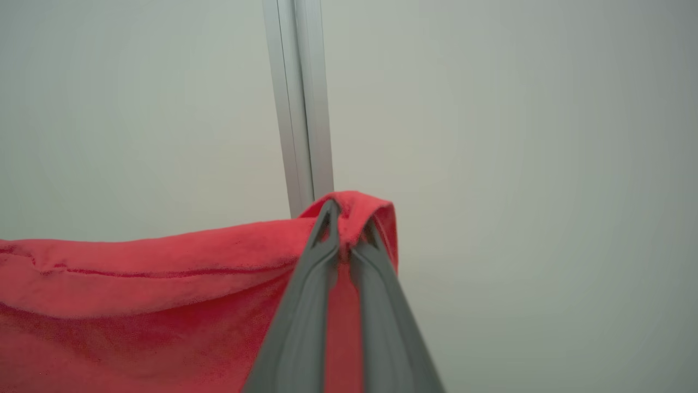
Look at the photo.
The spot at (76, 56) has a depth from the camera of 0.369 m.
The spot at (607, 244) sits 0.345 m from the camera.
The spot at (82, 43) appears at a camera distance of 0.361 m.
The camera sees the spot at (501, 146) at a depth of 0.328 m.
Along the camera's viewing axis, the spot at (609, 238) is 0.342 m out.
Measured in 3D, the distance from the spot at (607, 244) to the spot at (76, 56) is 0.794 m.
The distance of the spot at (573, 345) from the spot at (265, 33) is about 0.639 m.
